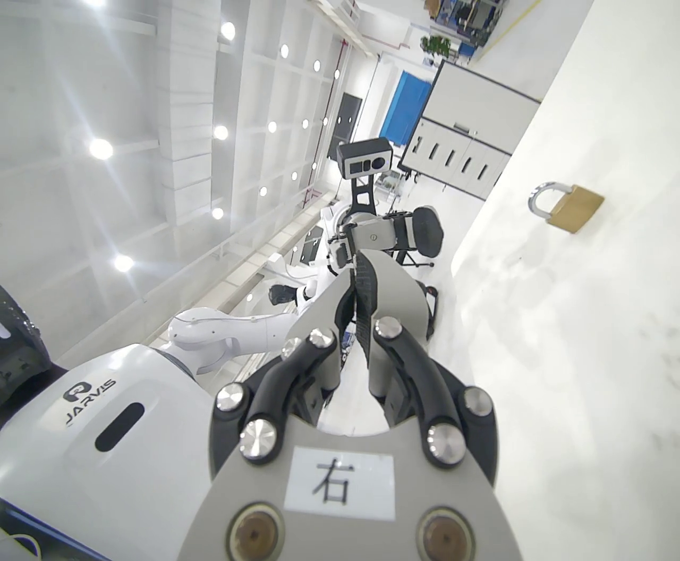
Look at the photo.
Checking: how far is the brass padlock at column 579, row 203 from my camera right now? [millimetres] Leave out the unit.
241

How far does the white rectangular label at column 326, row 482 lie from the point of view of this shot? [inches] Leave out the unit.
2.0

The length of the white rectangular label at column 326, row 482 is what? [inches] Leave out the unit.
0.9

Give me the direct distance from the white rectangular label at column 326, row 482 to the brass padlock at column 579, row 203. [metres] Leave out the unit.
0.321

